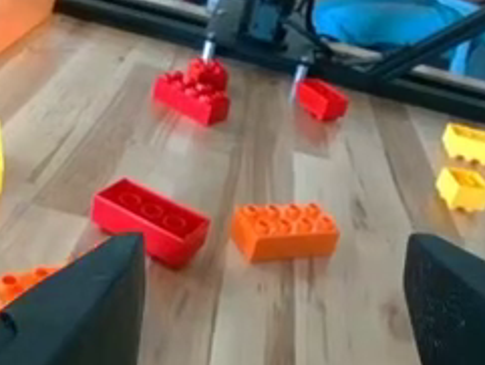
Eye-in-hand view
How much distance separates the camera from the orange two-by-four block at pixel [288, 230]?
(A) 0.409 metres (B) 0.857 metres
(A) 0.409 metres
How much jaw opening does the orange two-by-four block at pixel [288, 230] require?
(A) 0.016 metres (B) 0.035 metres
(B) 0.035 metres
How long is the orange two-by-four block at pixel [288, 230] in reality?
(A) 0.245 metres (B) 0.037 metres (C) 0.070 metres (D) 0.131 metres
(C) 0.070 metres
